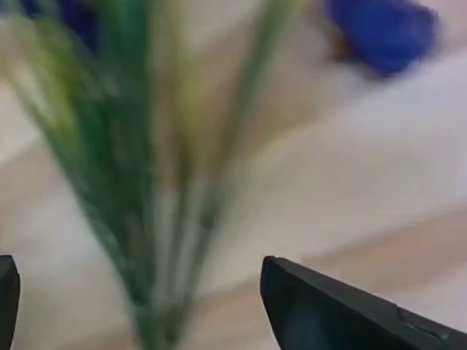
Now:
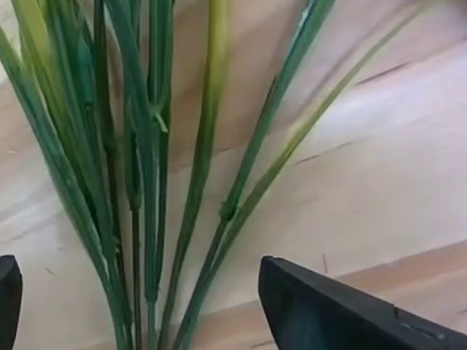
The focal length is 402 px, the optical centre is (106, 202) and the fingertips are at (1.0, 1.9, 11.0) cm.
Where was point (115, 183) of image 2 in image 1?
[123, 206]
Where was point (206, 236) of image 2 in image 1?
[194, 239]
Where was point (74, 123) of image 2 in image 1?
[91, 169]
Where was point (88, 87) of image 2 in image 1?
[100, 143]
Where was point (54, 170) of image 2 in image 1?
[81, 197]
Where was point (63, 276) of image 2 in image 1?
[94, 271]
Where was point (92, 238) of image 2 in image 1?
[110, 244]
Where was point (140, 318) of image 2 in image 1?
[149, 300]
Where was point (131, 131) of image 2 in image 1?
[130, 171]
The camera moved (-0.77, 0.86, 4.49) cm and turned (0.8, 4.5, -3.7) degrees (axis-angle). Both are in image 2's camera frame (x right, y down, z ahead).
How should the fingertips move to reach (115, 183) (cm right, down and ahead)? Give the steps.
Same point in image 1: (123, 206)
Lens distortion: small
Corrected for the turn = (123, 206) rotated by (-0.8, -4.5, 3.7) degrees = (91, 212)
Shift in y = 212 - 183 = 29 px
Pixels from centre = 212 - 202 = 10 px
Depth = (focal length × move down - pixels from centre × move ahead) / shift = (402 × 0.86 - 10 × 4.49) / 29 = (345.72 - 44.9) / 29 = 300.82 / 29 = 10.4 cm
Right of the camera = (x - centre x) × depth / focal length = (115 - 106) × 10.4 / 402 = 0.2 cm
Down from the camera = (y - centre y) × depth / focal length = (183 - 202) × 10.4 / 402 = -0.5 cm
Offset = (right, down, depth) - fingertips = (0.2, -0.5, 10.4) - (1.0, 1.9, 11.0) = (-0.8, -2.4, -0.6) cm
If I closed now, would that point be between the fingertips? no
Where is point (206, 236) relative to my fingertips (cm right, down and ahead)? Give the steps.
Same point in image 1: (194, 239)
Lens distortion: small
Corrected for the turn = (194, 239) rotated by (-0.8, -4.5, 3.7) degrees = (159, 249)
Shift in x = 159 - 206 = -47 px
Pixels from centre = 159 - 106 = 53 px
Depth = (focal length × move right - pixels from centre × move ahead) / shift = (402 × (-0.77) - 53 × 4.49) / (-47) = (-309.54 - 237.97) / (-47) = -547.51 / (-47) = 11.6 cm
Right of the camera = (x - centre x) × depth / focal length = (206 - 106) × 11.6 / 402 = 2.9 cm
Down from the camera = (y - centre y) × depth / focal length = (236 - 202) × 11.6 / 402 = 1.0 cm
Offset = (right, down, depth) - fingertips = (2.9, 1.0, 11.6) - (1.0, 1.9, 11.0) = (1.9, -0.9, 0.6) cm
If I closed now, would that point be between the fingertips? maybe
